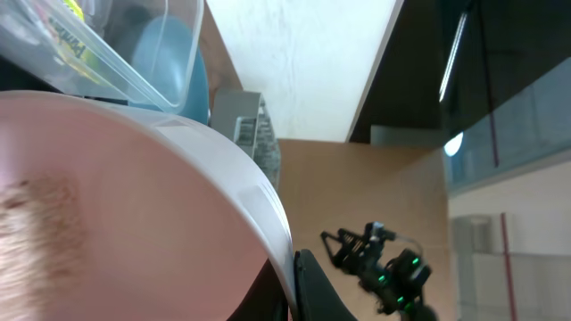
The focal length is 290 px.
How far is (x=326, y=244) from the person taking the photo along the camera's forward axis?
2.253 feet

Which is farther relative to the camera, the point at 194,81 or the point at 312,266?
the point at 194,81

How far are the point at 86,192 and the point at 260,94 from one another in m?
0.54

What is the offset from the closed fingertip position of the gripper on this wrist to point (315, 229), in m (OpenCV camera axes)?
(0.110, 0.240, 1.061)

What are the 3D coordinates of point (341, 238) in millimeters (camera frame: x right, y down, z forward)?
(111, 162, 605)

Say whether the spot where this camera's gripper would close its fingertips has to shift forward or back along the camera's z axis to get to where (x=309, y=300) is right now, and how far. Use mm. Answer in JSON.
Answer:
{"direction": "back", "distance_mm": 34}

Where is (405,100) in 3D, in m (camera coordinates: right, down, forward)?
(0.373, -0.193, 0.917)

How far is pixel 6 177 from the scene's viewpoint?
0.10 meters

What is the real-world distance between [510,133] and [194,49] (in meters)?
2.67

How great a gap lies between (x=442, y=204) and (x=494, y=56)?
3.485 feet

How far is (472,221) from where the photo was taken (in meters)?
2.64

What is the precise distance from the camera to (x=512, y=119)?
220.4cm

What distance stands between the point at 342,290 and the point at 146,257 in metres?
1.09

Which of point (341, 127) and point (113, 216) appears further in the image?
point (341, 127)

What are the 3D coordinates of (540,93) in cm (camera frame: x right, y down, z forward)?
(175.5, -47.3, 199.5)

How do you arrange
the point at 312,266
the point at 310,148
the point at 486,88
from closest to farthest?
1. the point at 312,266
2. the point at 310,148
3. the point at 486,88

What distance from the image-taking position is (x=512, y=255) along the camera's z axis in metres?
2.27

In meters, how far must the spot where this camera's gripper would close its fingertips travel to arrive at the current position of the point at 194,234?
0.05

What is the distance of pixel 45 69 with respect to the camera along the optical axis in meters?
0.20

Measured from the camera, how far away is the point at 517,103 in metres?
2.16

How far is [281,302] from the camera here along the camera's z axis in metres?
0.07

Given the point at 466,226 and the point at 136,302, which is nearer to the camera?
the point at 136,302

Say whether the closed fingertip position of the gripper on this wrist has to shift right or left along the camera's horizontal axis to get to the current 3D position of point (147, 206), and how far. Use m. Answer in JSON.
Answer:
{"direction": "left", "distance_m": 0.059}

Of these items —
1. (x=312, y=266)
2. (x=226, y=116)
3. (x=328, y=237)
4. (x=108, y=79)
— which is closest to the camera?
(x=312, y=266)

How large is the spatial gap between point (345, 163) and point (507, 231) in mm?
1940

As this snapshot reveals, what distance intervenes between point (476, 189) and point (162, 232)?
3.01m

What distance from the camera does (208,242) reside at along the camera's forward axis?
0.12m
